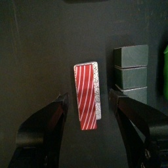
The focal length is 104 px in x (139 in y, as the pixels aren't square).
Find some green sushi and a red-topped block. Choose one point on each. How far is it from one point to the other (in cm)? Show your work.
Green sushi: pixel (130, 65), depth ≈ 14.0 cm
Red-topped block: pixel (86, 96), depth ≈ 15.4 cm
Offset across the image ≈ 6.8 cm
Depth offset = 15.4 - 14.0 = 1.4 cm
Total distance = sqrt(offset across the image^2 + depth offset^2) = sqrt(6.8^2 + 1.4^2) = 6.9 cm
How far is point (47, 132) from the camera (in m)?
0.075
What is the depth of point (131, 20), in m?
0.165
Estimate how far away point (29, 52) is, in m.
0.169
